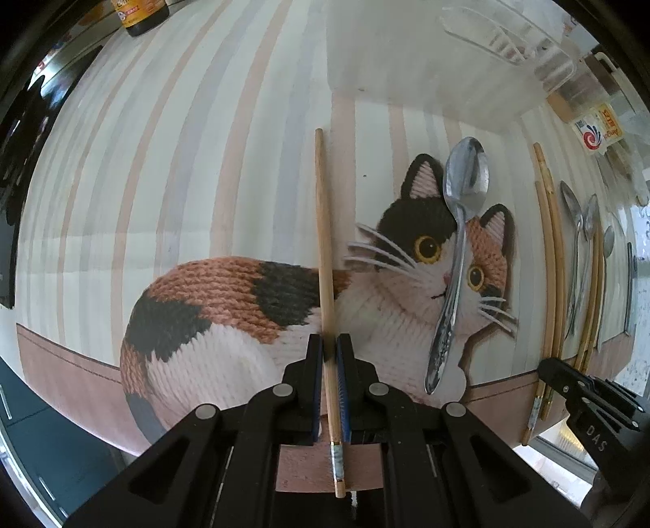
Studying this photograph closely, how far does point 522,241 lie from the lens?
17.2 centimetres

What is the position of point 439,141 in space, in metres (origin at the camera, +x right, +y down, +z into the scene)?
(0.090, -0.109, 0.168)

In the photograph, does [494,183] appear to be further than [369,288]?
Yes

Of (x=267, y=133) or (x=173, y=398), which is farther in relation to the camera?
(x=267, y=133)

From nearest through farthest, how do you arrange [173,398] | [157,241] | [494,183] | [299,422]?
[299,422]
[173,398]
[157,241]
[494,183]

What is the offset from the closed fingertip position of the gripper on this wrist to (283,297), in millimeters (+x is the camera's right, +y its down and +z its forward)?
(-26, -22, 9)

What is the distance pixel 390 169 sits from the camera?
0.162 meters

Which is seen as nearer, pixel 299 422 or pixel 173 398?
pixel 299 422

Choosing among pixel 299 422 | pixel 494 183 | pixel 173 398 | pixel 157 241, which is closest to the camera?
pixel 299 422

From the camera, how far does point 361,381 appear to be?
0.084 metres

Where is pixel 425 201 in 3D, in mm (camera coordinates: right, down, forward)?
(65, -50, 156)

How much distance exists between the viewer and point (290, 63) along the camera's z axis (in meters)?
0.163

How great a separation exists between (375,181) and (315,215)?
47 millimetres

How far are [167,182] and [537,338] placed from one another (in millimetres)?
348

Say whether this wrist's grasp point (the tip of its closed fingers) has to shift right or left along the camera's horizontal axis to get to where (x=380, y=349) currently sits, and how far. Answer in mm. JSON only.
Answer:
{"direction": "right", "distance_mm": 30}

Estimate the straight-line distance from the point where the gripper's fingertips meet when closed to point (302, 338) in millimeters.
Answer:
15

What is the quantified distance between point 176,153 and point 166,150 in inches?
0.49

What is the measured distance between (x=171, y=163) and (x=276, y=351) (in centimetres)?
16.0

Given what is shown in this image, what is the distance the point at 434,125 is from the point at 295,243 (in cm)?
15.4

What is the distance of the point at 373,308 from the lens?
143mm

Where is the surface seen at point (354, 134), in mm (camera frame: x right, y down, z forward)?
(18, -104, 163)

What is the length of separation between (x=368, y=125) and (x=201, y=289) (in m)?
0.168

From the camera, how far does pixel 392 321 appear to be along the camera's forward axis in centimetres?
14.4

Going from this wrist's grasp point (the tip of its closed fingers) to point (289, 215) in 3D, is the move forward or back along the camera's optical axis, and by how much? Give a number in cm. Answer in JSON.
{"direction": "forward", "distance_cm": 2.6}

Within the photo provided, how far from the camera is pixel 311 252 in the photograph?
0.510ft

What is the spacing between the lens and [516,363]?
0.543 feet

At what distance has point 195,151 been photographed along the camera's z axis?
15.2cm
